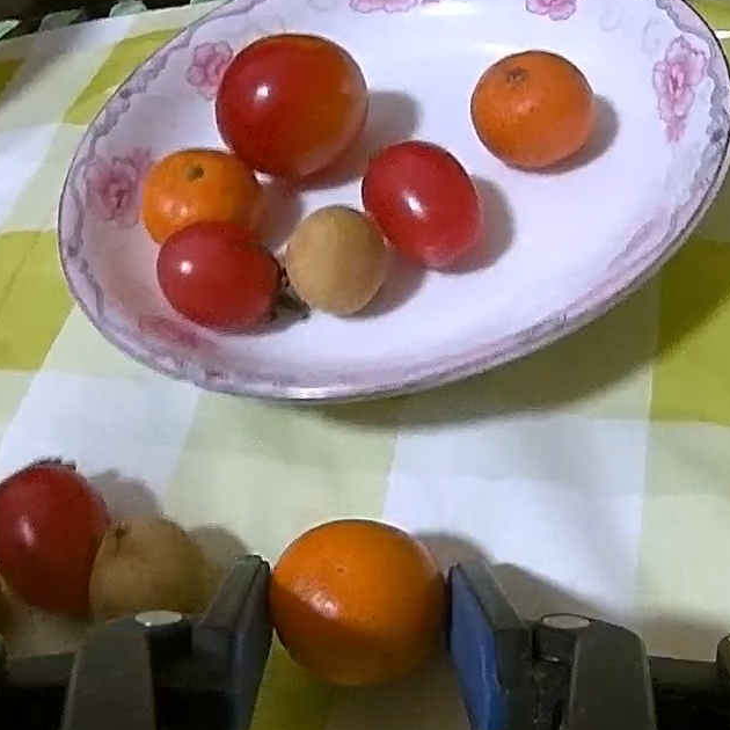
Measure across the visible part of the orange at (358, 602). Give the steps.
Physical size ≈ 2.8 cm
Endpoints: (358, 519), (358, 687)
Size in the image = 687 - 519 = 168 px
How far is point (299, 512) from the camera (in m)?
0.195
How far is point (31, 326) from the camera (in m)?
0.256
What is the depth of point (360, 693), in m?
0.168
